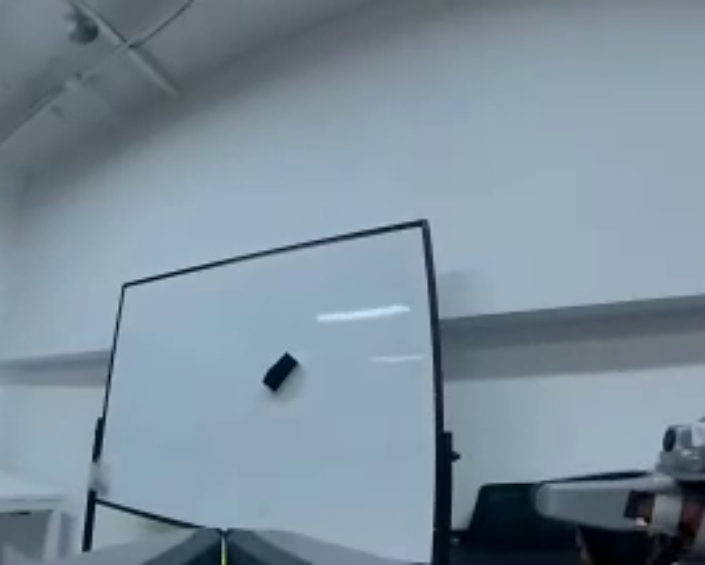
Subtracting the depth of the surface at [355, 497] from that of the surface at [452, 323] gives 1.0 feet.
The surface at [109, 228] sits 6.5 feet from the camera.
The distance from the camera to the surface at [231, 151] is 6.0 feet.
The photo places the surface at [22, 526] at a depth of 5.0 feet.
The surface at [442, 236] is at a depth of 4.4 feet.
